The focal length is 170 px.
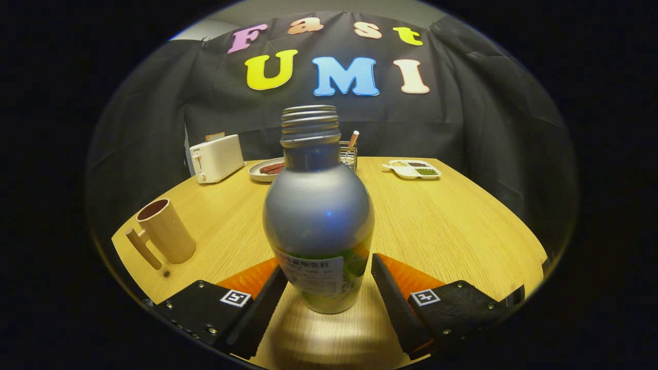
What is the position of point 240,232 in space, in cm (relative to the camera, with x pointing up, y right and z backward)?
(-7.7, -15.5, -24.6)

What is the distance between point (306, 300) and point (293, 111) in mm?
156

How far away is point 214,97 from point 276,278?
1.181m

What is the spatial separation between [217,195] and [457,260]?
55.9cm

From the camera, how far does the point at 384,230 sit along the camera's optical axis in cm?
24.5

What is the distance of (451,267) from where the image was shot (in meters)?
0.151

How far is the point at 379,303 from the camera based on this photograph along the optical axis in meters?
0.124

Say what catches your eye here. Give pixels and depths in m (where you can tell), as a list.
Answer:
- plate (256, 173)
- wooden table (437, 221): 0.246 m
- white divided tray (414, 169): 0.454 m
- silver bottle (318, 216): 0.073 m
- tan cup (165, 231)
- wire holder (349, 154)

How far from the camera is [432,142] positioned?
2.227 ft

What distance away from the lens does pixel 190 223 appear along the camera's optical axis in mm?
274

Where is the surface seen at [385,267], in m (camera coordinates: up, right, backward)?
(-0.068, 0.041, -0.115)

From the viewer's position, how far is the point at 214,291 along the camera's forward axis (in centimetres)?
6.1

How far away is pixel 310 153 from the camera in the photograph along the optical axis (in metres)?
0.076

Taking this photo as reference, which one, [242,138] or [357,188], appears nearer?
[357,188]

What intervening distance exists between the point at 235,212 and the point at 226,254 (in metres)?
0.134

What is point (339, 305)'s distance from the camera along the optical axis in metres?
0.109

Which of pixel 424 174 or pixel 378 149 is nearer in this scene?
pixel 424 174
